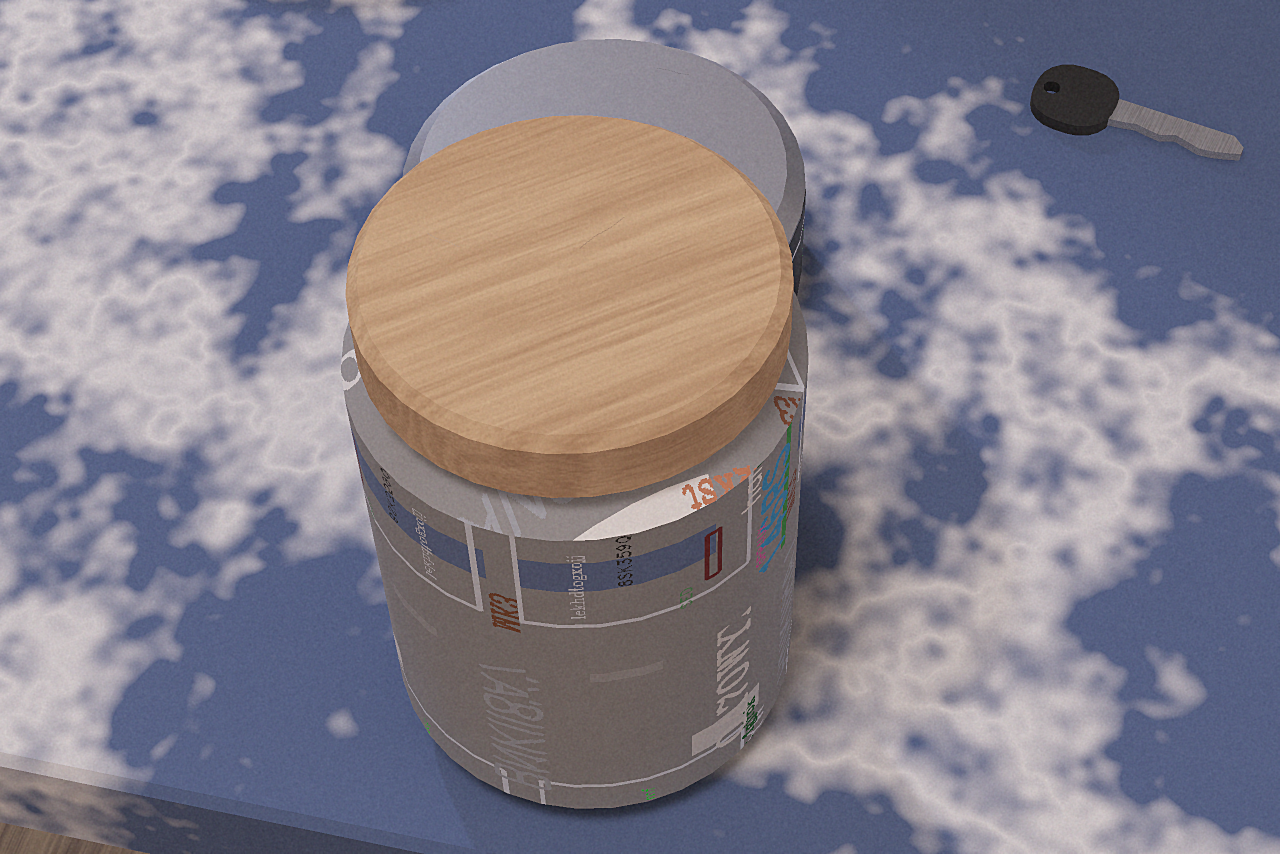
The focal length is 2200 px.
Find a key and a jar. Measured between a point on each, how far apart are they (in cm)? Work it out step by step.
Key: at (1102, 107), depth ≈ 51.1 cm
Jar: at (581, 452), depth ≈ 31.9 cm
Difference in the image plane ≈ 14.0 cm
Depth difference = 51.1 - 31.9 = 19.2 cm
Distance = √(difference in the image plane² + depth difference²) = √(14.0² + 19.2²) = 23.8 cm
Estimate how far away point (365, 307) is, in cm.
33.4
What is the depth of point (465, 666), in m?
0.372
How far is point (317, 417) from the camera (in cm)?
46.4
